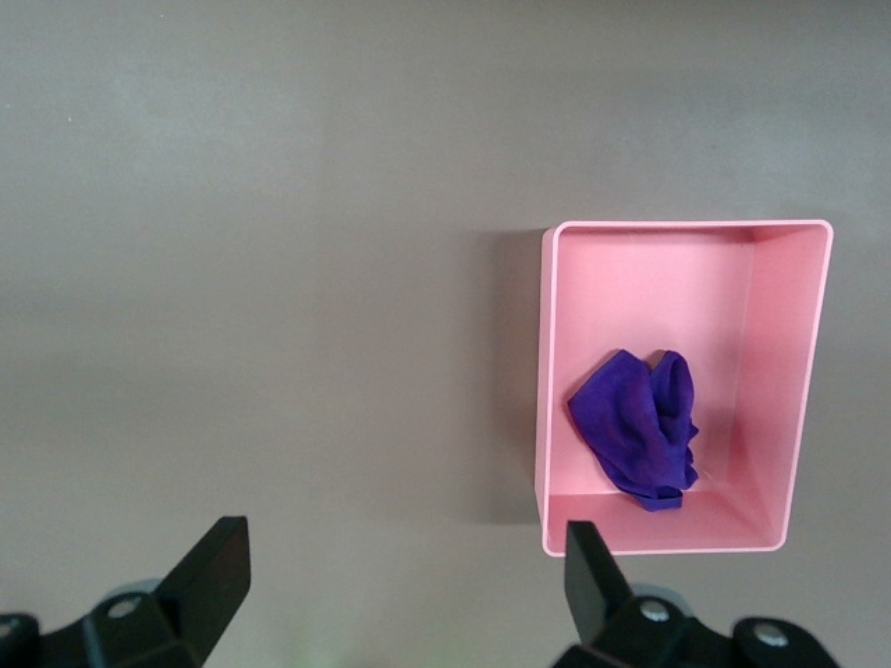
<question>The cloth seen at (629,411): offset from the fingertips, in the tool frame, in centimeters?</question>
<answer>The gripper should go 20.1 centimetres right, 6.2 centimetres down and 38.3 centimetres forward.</answer>
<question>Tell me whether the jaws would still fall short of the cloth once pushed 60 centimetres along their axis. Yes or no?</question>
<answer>no</answer>
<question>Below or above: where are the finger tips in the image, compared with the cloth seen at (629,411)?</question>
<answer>The finger tips appear below the cloth seen at (629,411) in the image.</answer>
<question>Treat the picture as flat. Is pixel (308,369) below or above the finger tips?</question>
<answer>Pixel (308,369) appears above the finger tips in the picture.</answer>
